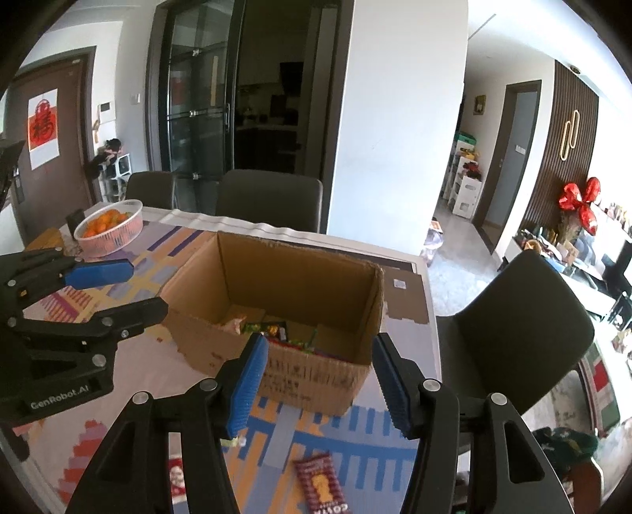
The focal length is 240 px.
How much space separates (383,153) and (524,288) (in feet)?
3.116

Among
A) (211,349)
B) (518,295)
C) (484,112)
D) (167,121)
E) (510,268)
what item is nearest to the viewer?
(211,349)

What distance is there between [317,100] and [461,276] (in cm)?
174.9

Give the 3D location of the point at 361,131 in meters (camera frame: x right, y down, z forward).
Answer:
(0.212, -0.721, 1.083)

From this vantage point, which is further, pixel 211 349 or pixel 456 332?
pixel 456 332

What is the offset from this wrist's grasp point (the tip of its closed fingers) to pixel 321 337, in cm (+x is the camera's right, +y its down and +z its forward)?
(0.2, 6.3, 23.6)

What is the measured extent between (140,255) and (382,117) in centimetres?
118.3

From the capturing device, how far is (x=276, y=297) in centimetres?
36.6

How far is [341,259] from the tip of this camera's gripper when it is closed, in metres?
0.179

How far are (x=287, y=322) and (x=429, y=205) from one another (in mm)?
1161

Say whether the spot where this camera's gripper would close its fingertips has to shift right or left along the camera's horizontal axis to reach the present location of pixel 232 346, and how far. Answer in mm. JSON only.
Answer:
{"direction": "left", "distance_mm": 82}

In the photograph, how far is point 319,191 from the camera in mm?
716

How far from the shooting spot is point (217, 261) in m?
0.335

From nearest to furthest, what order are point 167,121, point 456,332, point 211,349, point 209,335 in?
point 209,335, point 211,349, point 456,332, point 167,121

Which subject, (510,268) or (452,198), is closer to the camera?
(510,268)

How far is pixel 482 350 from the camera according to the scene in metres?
0.557

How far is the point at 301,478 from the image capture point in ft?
0.659

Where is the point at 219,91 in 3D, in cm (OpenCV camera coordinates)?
(-66.2, -119.9, 118.6)

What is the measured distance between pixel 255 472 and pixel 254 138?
12.060ft

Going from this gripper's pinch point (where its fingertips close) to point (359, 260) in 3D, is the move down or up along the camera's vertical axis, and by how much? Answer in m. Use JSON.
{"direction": "up", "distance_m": 0.051}

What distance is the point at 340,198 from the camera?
1.337 meters

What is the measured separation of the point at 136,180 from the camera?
2.515ft

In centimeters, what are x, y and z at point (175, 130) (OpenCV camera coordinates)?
(-112.5, -110.9, 142.4)

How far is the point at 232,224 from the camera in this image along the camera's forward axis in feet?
2.134

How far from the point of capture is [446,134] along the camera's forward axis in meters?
0.967

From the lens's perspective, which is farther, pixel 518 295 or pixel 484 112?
pixel 484 112

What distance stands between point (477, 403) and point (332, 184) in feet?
4.412
